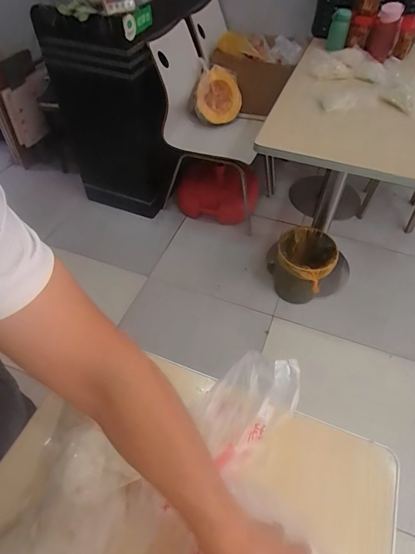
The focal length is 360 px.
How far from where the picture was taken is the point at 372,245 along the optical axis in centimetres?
183.6

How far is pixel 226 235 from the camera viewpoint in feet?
6.172

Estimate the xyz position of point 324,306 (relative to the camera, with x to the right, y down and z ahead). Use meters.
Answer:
(0.520, 0.130, 1.616)

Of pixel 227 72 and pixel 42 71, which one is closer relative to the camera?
pixel 227 72

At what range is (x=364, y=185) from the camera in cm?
191.2

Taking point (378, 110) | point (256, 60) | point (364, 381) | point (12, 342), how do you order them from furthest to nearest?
1. point (256, 60)
2. point (364, 381)
3. point (378, 110)
4. point (12, 342)

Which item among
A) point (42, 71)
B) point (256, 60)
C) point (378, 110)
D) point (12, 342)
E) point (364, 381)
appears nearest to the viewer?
point (12, 342)

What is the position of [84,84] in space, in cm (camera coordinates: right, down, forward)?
(-49.4, -77.5, 145.7)

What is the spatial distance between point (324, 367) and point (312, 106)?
102.3 cm

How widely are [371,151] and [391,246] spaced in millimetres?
606

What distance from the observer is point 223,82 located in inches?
65.37

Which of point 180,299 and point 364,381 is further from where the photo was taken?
point 180,299

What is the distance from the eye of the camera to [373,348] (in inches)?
57.83

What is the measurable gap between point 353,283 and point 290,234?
1.389 feet

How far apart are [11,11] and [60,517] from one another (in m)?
2.105

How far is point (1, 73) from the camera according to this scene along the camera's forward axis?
1783 millimetres

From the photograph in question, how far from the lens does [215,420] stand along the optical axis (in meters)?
0.561

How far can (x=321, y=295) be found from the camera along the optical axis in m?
1.634

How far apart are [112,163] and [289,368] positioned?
4.911 feet

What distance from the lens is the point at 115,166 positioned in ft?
5.783

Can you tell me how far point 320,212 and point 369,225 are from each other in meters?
0.582

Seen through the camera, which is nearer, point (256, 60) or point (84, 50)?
point (84, 50)

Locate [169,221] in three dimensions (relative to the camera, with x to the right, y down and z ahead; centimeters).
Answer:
(-20.8, -30.4, 197.2)
